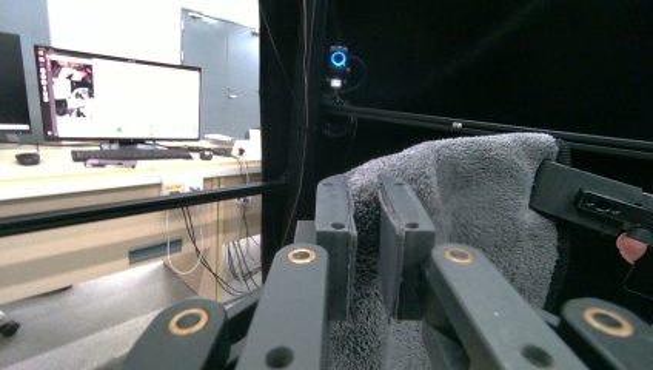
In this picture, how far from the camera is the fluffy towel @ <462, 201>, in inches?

About 5.7 in.

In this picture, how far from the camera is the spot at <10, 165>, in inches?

About 43.3 in.

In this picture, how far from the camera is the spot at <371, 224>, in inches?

About 3.9 in.

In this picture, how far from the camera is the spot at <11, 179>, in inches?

About 39.2 in.

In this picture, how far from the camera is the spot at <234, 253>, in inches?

About 69.7 in.

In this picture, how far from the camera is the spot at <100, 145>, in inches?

About 58.5 in.

